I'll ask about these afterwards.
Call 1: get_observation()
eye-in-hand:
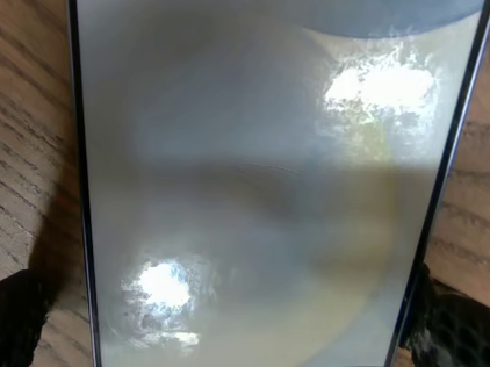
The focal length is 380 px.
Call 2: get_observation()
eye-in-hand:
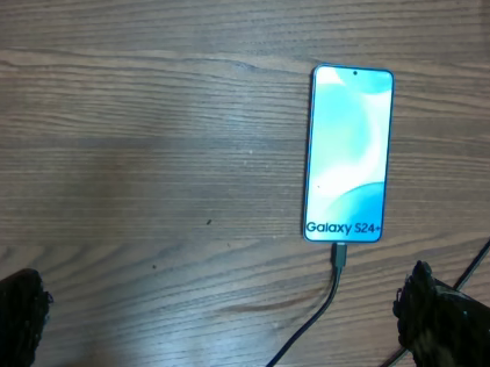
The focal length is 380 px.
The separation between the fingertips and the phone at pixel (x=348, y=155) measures two hundred sixty-nine millimetres.
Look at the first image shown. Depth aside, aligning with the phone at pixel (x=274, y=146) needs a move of eleven millimetres right and thirty-nine millimetres up.
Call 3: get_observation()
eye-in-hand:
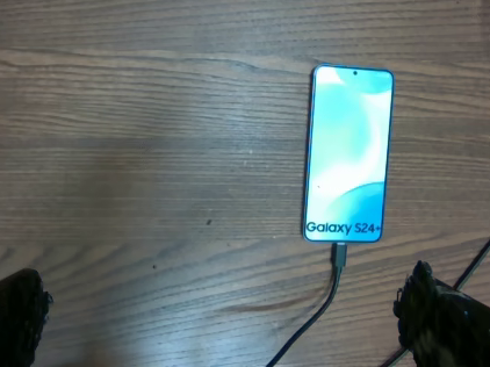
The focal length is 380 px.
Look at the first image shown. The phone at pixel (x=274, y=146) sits eighty-one millimetres from the camera.
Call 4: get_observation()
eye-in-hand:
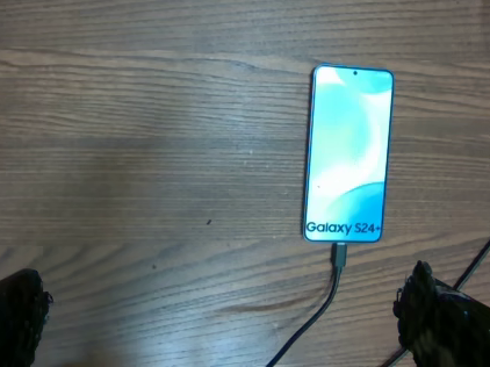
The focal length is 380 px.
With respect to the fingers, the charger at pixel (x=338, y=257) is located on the right.
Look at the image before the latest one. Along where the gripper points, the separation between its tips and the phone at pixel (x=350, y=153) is two hundred thirty-six millimetres.
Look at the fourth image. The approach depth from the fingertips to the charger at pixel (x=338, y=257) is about two hundred one millimetres.
